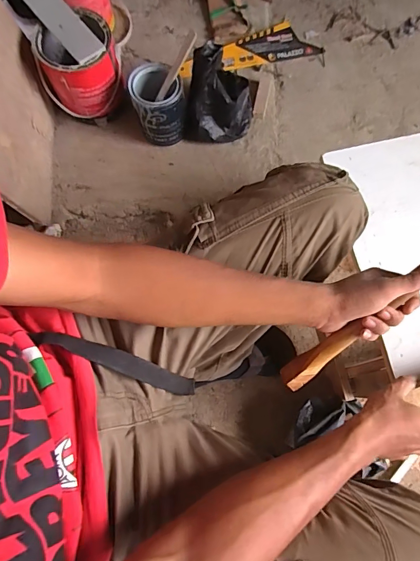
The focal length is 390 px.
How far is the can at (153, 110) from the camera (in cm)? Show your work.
Edges: (147, 62), (172, 145)
True span ≈ 18.6 cm
Apparent span = √((172 - 147)² + (145 - 62)²) = 87 px
Depth = focal length × true span / apparent span = 390 × 18.6 / 87 = 83.4 cm
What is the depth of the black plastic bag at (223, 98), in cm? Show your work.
Edges: (220, 44), (209, 143)
True span ≈ 21.8 cm
Apparent span = √((220 - 209)² + (143 - 44)²) = 100 px
Depth = focal length × true span / apparent span = 390 × 21.8 / 100 = 85.0 cm
